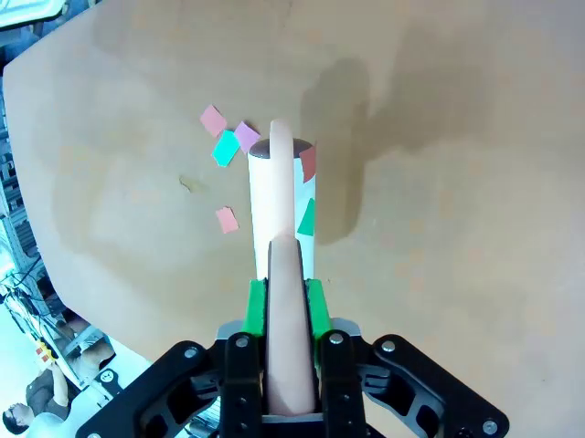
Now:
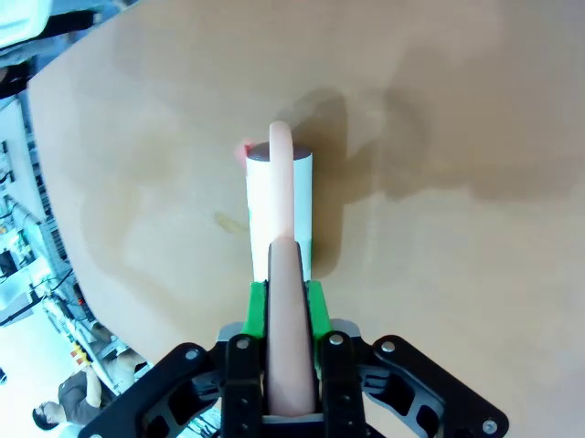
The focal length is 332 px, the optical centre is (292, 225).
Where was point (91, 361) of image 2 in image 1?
[57, 358]
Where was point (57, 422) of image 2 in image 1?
[27, 425]
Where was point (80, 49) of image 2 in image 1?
[59, 35]
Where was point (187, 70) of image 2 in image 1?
[162, 51]
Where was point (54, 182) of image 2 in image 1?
[23, 168]
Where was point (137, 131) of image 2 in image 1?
[112, 107]
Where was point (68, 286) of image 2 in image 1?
[31, 280]
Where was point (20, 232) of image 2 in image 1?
out of view
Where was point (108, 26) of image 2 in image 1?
[89, 14]
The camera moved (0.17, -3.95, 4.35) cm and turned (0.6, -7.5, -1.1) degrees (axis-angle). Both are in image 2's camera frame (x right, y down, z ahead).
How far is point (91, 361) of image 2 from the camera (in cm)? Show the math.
Match in image 1: (57, 358)
Lens distortion: too large to triangulate
Estimated depth ≈ 159.4 cm
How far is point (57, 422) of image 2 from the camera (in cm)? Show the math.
Match in image 1: (27, 425)
Lens distortion: too large to triangulate
Estimated depth ≈ 172.1 cm
